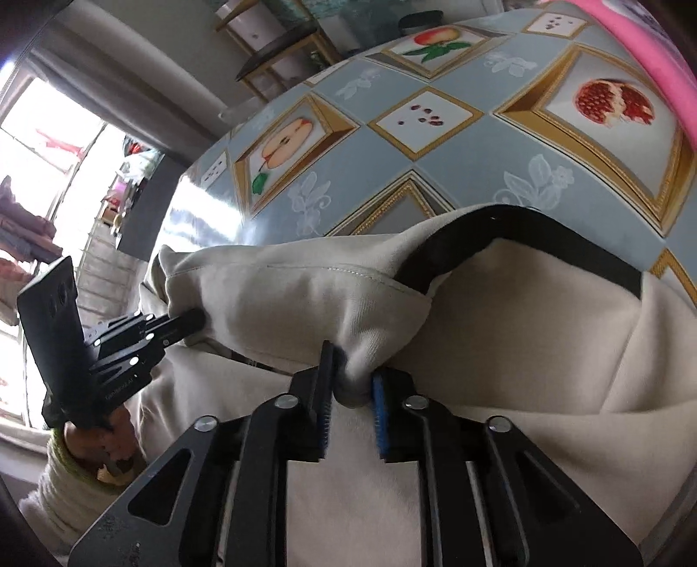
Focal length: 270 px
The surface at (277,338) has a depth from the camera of 13.5 cm.
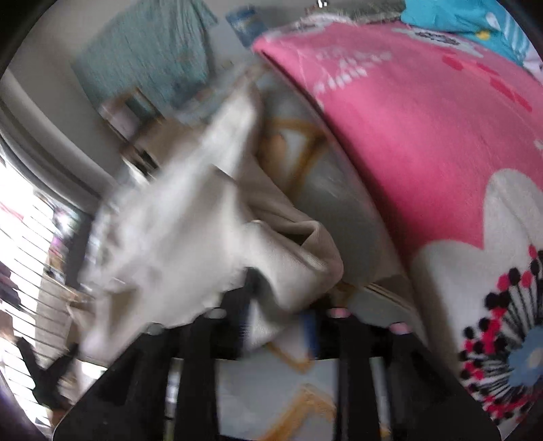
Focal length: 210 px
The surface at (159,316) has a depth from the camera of 17.3 cm.
